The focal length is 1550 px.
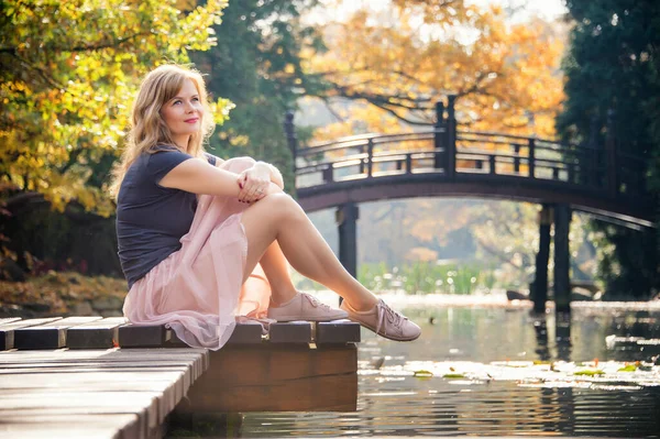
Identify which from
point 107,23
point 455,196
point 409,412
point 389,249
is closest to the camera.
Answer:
point 409,412

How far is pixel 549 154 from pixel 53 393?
42.4 meters

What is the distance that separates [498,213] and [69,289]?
99.1ft

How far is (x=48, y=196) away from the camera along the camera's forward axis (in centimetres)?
1489

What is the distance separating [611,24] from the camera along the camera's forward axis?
27004mm

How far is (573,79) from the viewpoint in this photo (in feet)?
90.4

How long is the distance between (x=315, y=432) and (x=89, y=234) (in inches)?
584

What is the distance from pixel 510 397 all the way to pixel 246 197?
9.92 ft

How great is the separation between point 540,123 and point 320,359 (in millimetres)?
26207

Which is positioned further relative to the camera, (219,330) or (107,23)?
(107,23)

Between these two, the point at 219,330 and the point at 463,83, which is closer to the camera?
the point at 219,330

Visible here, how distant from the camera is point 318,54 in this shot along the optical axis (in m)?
29.5

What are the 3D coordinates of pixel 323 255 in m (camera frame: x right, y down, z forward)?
(-0.02, 0.13, 5.42)

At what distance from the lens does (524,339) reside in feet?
50.2

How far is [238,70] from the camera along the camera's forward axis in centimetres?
2253

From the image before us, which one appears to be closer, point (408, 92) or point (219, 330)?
point (219, 330)

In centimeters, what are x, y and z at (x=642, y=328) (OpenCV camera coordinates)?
(347, 121, 1721)

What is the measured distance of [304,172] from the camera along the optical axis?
2476 cm

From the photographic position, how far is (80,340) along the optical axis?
202 inches

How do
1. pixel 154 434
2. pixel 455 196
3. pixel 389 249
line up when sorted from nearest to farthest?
pixel 154 434 → pixel 455 196 → pixel 389 249

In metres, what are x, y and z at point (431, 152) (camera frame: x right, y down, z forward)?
(1.67, -1.10, 25.45)

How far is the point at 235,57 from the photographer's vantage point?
74.2 ft

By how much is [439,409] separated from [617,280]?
67.8ft
